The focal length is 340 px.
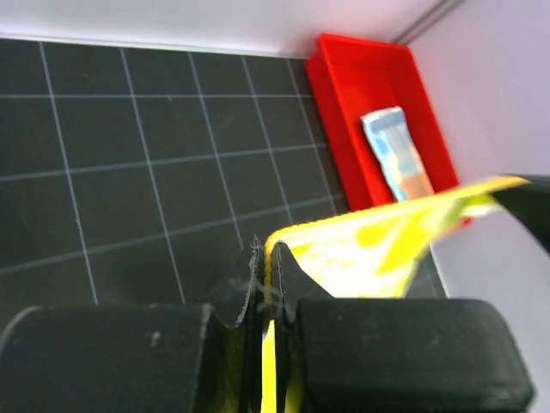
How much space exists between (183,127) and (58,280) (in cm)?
28.0

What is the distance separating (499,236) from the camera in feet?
2.36

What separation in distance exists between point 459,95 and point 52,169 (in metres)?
0.78

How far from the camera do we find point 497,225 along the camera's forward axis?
72.1 cm

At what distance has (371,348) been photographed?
0.03 meters

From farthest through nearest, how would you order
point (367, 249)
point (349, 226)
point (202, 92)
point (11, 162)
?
point (202, 92) > point (11, 162) > point (367, 249) > point (349, 226)

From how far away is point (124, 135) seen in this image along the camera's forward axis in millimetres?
489

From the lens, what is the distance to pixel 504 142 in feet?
2.23

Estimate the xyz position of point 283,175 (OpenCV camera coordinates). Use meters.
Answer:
(0.013, -0.059, 0.613)

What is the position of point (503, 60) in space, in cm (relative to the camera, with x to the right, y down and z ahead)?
(44.5, -28.9, 65.4)

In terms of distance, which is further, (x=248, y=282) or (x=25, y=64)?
(x=25, y=64)

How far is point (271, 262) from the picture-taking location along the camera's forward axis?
12.6cm

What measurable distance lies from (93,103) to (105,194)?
0.444 feet

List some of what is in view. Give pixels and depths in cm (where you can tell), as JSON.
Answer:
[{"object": "red bin", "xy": [344, 77]}, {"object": "light-blue towel", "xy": [395, 155], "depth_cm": 74.7}]

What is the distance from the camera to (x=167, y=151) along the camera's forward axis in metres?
0.52

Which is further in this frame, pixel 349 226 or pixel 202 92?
pixel 202 92

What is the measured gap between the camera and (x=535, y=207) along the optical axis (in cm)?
22.1

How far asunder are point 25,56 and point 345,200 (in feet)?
1.83
